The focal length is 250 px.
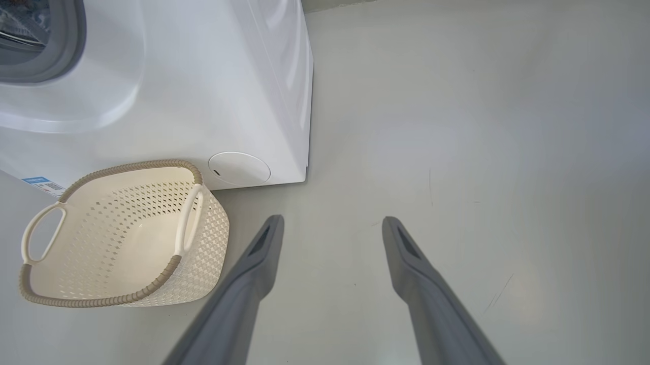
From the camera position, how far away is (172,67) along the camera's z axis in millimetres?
250

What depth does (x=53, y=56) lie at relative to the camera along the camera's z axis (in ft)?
0.82

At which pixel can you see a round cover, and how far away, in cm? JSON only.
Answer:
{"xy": [238, 169], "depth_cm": 41.0}

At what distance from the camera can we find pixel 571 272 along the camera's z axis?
11.53 inches

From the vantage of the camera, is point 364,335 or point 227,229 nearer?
point 364,335

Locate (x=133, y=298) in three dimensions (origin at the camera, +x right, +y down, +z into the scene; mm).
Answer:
(-204, 124, 260)

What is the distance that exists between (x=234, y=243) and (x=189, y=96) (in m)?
0.24

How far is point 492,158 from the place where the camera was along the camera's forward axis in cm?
39.8

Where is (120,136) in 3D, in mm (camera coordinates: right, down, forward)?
(-285, -66, 340)

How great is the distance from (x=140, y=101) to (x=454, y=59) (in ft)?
1.91

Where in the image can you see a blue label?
(36, 181)

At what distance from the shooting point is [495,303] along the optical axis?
29.5 cm

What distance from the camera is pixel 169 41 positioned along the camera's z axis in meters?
0.23

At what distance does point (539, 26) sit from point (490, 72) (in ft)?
0.66

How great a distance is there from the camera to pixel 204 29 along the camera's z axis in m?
0.22

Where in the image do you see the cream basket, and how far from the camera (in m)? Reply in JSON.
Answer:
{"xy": [132, 166], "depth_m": 0.389}

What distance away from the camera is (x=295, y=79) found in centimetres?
40.0

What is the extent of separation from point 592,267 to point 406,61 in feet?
1.60

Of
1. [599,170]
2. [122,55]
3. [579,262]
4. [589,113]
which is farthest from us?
[589,113]

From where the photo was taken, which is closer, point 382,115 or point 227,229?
point 227,229
